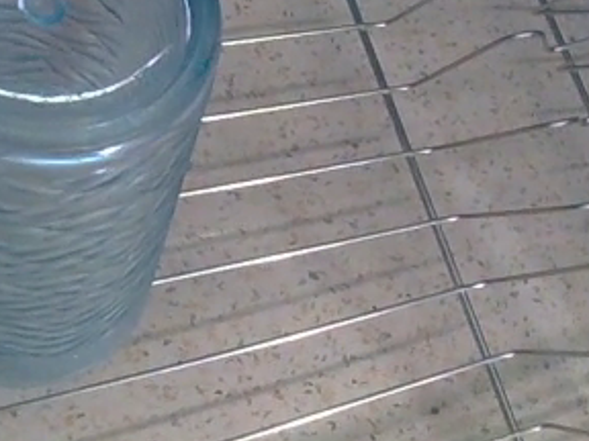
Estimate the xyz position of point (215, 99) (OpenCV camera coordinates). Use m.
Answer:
(-0.033, -0.051, 0.342)

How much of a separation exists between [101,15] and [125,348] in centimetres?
16.6

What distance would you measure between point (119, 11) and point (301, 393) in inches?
7.56

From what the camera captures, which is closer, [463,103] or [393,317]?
[393,317]

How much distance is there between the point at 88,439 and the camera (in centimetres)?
27.1

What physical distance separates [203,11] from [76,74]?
1.12 inches

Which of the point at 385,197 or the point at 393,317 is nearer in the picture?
the point at 393,317

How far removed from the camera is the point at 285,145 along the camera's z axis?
1.133 ft

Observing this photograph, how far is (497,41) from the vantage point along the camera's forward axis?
1.351 ft

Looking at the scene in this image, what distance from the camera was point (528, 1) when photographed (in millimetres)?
434

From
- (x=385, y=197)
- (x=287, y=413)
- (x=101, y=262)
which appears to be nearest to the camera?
(x=101, y=262)

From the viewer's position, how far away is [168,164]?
0.156m

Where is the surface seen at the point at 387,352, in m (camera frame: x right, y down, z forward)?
(0.038, 0.054, 0.324)

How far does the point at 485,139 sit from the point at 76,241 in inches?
10.47

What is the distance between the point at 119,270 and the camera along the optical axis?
186mm

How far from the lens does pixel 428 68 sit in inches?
15.36

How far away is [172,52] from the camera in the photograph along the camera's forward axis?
14.8 cm

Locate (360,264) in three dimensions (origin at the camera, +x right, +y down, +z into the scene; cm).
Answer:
(2.8, 1.9, 33.6)

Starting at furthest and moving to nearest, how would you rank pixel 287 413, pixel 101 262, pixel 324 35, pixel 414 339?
pixel 324 35 > pixel 414 339 > pixel 287 413 > pixel 101 262

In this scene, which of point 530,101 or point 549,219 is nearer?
point 549,219

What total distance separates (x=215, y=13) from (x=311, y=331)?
0.159 m

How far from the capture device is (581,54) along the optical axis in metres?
0.433

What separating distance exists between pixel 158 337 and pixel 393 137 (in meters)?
0.145
